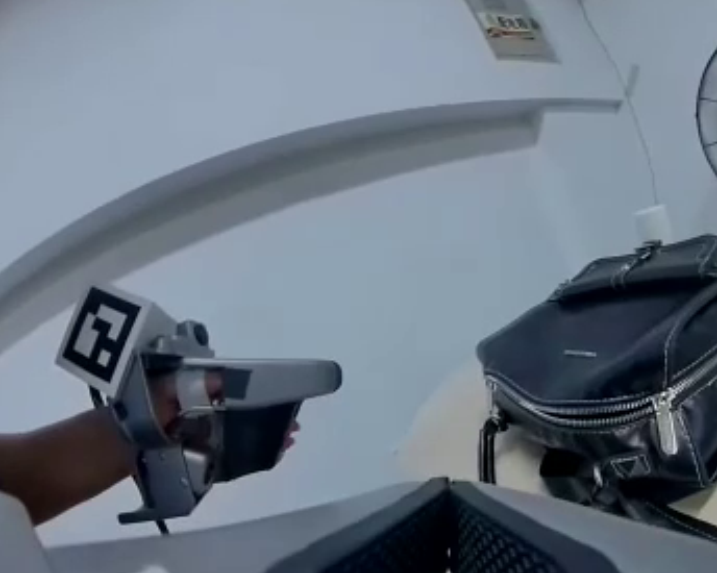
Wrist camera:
Which lies at the greater depth: the point at (428, 132) or the silver zipper at (607, 413)?
[A] the point at (428, 132) [B] the silver zipper at (607, 413)
[A]

The point at (280, 238) nearer to the lens than the point at (540, 221)?
[A] Yes [B] No
[A]

Hey, which is nearer the camera, the point at (657, 176) or the point at (668, 442)?
[A] the point at (657, 176) [B] the point at (668, 442)
[B]

